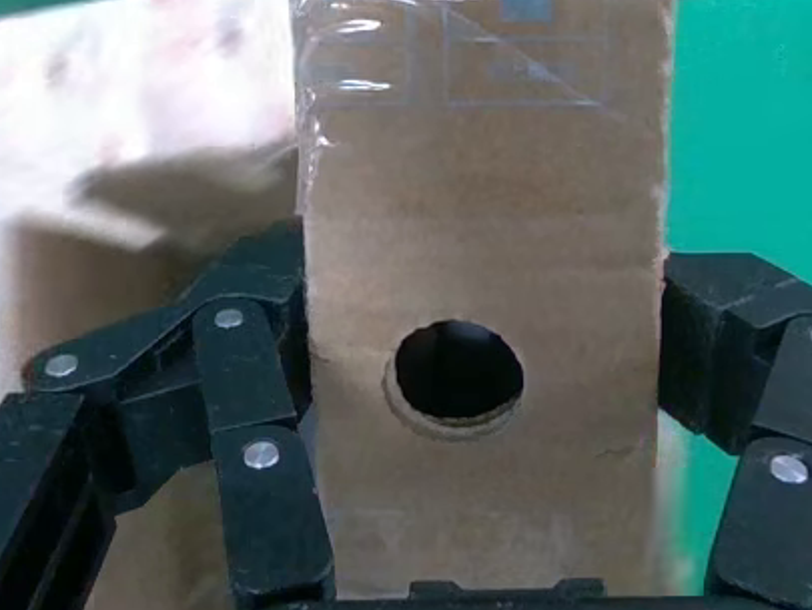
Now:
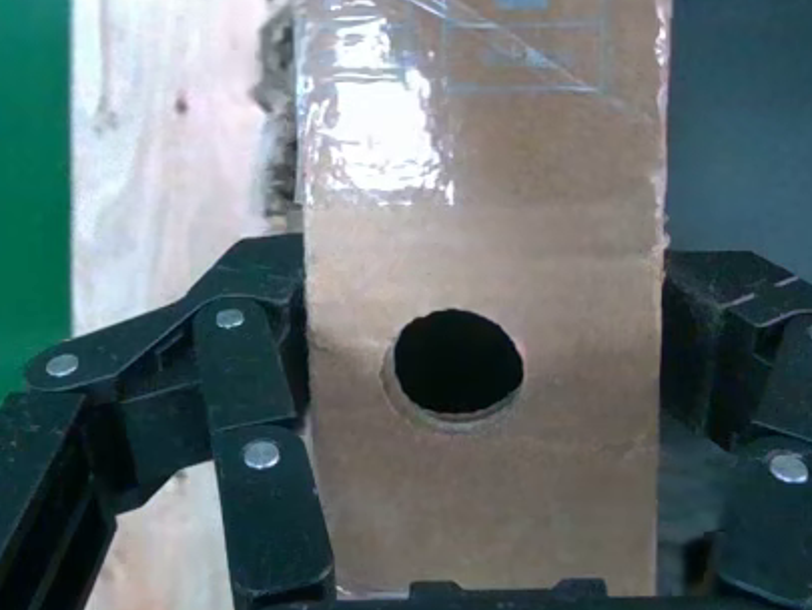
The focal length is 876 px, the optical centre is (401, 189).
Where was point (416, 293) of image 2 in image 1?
moved
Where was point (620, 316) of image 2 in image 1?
moved
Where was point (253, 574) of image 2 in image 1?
on the gripper
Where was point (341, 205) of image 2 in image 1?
moved
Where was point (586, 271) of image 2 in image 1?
moved
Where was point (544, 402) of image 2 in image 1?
moved
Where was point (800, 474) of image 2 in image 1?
on the gripper
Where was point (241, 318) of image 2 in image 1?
on the gripper
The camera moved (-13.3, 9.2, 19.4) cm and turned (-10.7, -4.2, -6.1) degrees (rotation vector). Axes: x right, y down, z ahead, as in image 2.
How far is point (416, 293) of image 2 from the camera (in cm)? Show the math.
Same point in image 1: it moved, so can't triangulate
Depth by eye ≈ 12.8 cm
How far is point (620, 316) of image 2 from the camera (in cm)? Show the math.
Same point in image 1: it moved, so can't triangulate
Depth by eye ≈ 12.6 cm
